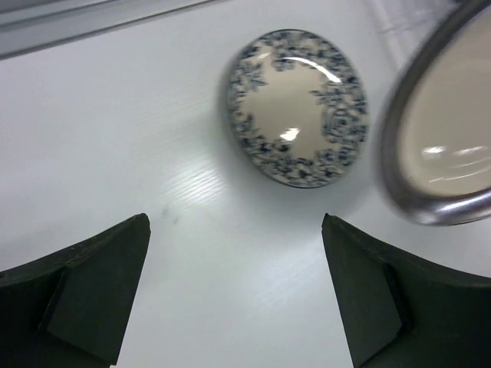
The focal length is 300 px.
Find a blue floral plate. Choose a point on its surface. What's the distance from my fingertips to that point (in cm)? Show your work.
Where the fingertips would meet: at (234, 221), depth ~ 14.9 cm
Blue floral plate: at (297, 100), depth ~ 42.1 cm
Forward = object depth - fingertip depth = 42.1 - 14.9 = 27.2 cm
Right of the fingertips ~ 7.5 cm
Down from the fingertips ~ -13.7 cm
Distance = sqrt(forward**2 + right**2 + down**2) = sqrt(27.2**2 + 7.5**2 + (-13.7)**2) = 31.4 cm
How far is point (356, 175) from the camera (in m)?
0.46
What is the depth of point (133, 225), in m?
0.13
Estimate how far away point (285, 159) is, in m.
0.41
